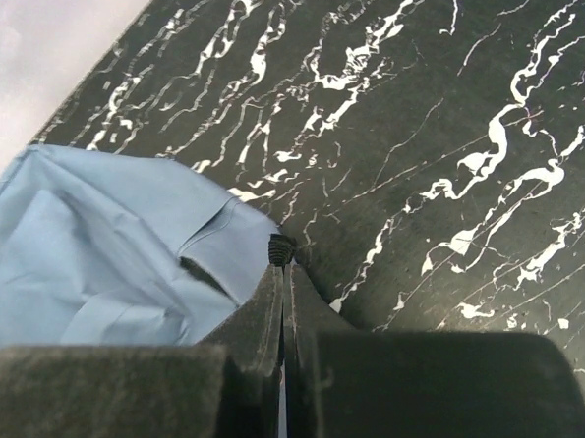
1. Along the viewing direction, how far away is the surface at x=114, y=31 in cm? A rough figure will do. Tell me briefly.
Looks like 48 centimeters.
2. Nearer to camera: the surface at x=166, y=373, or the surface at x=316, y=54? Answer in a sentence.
The surface at x=166, y=373 is closer.
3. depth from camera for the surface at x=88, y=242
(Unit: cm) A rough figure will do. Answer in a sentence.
The depth is 34 centimeters.
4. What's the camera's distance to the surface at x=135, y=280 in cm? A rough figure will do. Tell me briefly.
Somewhere near 33 centimeters.
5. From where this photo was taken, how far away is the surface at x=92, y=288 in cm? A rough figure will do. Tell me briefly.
Roughly 33 centimeters from the viewpoint.
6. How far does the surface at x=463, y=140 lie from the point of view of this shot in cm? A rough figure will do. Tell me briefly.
Somewhere near 32 centimeters.
